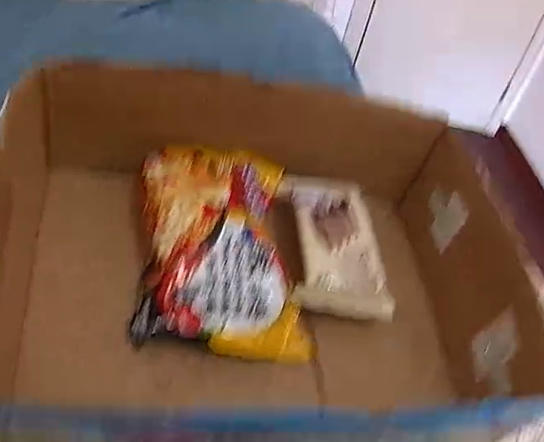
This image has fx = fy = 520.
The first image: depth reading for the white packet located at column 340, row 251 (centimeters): 38.5
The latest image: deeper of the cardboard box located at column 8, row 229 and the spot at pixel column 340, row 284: spot at pixel column 340, row 284
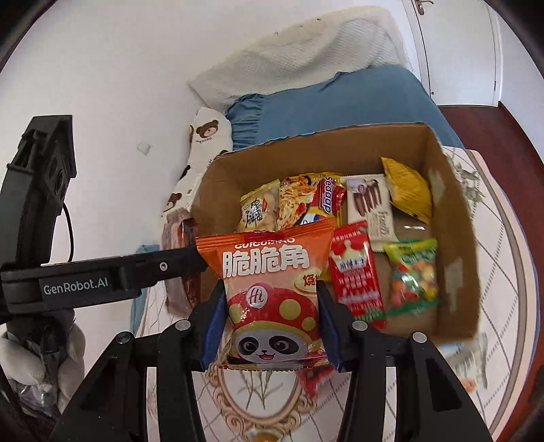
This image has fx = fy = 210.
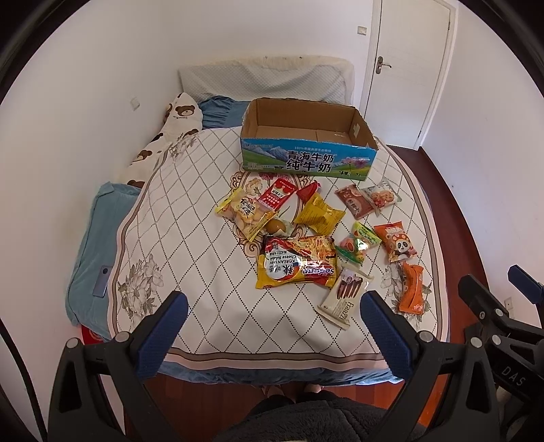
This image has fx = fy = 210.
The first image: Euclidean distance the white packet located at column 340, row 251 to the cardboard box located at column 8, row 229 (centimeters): 23.2
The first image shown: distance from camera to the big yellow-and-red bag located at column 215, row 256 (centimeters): 34.0
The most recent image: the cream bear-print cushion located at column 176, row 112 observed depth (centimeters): 128.0
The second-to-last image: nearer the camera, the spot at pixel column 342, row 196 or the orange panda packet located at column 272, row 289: orange panda packet located at column 272, row 289
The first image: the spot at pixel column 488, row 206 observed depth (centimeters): 38.5
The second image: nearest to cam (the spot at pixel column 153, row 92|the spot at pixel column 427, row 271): spot at pixel column 427, row 271
